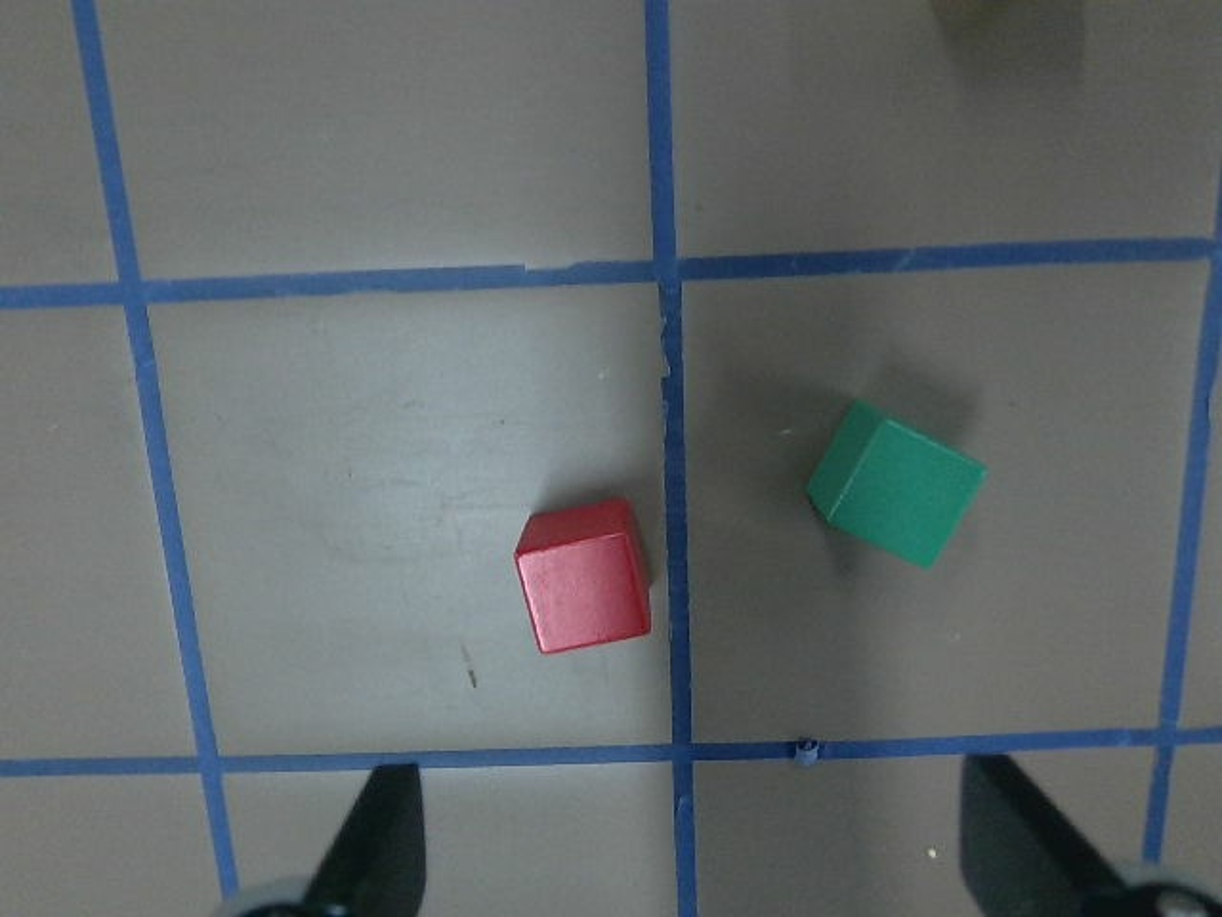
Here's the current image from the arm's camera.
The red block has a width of 2.0 inches.
